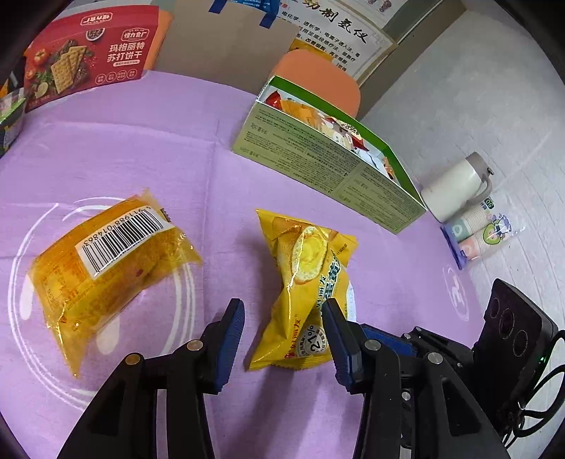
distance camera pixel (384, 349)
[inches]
2.9 inches

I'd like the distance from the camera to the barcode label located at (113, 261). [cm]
7.7 centimeters

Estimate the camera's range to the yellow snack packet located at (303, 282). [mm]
124 millimeters

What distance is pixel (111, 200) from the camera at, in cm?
12.7 centimeters

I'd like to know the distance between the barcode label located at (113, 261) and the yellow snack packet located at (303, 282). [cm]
10.2 centimeters

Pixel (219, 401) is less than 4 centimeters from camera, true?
no

